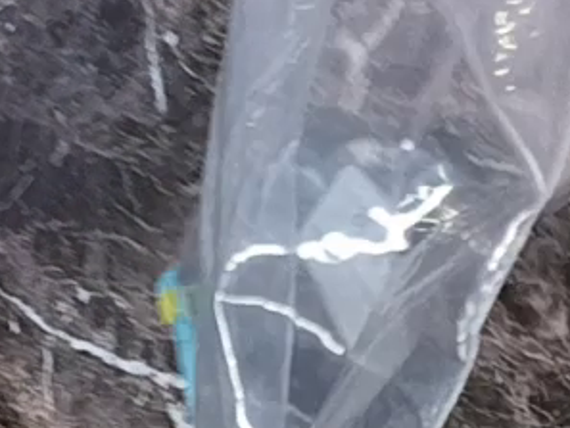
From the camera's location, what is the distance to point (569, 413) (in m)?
0.170

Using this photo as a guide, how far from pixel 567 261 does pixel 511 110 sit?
60 mm

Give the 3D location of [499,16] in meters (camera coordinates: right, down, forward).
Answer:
(0.054, -0.049, 0.154)

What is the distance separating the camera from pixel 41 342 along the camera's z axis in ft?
1.108

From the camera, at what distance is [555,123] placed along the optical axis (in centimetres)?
14.6

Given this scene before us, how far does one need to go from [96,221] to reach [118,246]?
2.6 centimetres

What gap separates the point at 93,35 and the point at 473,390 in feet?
1.008

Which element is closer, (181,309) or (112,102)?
(181,309)

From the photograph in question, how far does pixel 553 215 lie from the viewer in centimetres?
18.7

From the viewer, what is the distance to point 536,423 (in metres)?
0.175

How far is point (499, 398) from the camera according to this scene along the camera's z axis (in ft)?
0.603

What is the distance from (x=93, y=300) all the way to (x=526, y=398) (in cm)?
21.6

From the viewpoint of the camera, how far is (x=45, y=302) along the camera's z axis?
0.344 m

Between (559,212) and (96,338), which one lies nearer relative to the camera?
(559,212)

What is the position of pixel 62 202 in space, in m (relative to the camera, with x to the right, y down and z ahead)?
(-0.126, -0.006, 0.357)

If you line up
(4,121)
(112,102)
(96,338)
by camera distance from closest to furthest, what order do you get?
1. (96,338)
2. (112,102)
3. (4,121)

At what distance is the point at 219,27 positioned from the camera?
307 mm

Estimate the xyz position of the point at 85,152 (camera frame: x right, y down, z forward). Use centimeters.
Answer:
(-11.1, -3.4, 35.4)

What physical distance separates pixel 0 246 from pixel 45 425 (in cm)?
12.9

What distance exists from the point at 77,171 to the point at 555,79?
0.275m

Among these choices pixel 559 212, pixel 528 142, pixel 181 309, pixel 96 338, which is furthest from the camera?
pixel 96 338

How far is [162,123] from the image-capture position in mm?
315
